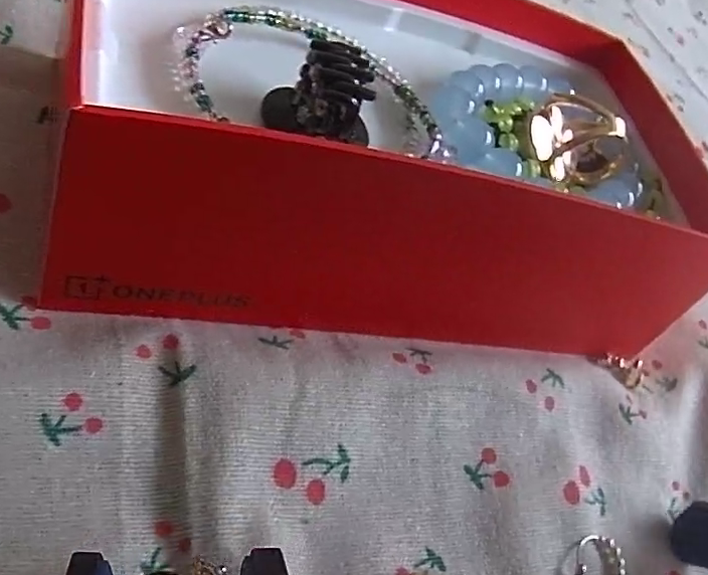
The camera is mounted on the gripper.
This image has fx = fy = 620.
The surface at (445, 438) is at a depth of 7 in.
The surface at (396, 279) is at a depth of 7 in.
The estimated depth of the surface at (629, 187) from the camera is 8 in.
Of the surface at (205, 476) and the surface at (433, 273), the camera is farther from the surface at (433, 273).
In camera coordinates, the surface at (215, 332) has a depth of 6 in.
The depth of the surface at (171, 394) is 6 in.
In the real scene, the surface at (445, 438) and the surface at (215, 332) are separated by 2 in, point to point.
